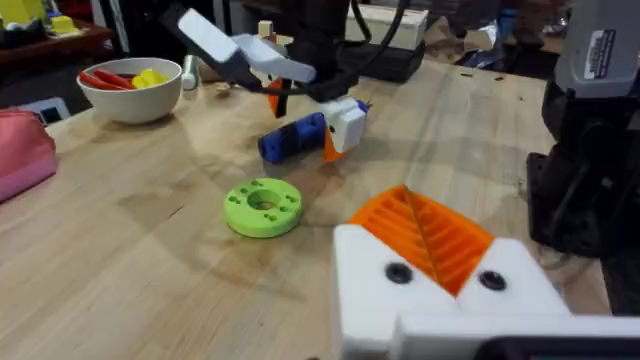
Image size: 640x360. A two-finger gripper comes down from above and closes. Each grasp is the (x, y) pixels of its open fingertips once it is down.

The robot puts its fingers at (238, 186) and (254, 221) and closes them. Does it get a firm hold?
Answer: No

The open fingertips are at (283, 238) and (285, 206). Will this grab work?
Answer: No

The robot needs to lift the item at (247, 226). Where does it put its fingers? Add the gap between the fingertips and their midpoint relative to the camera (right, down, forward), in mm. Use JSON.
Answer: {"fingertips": [[241, 251], [266, 205]], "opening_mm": 75, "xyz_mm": [-68, 48, 400]}

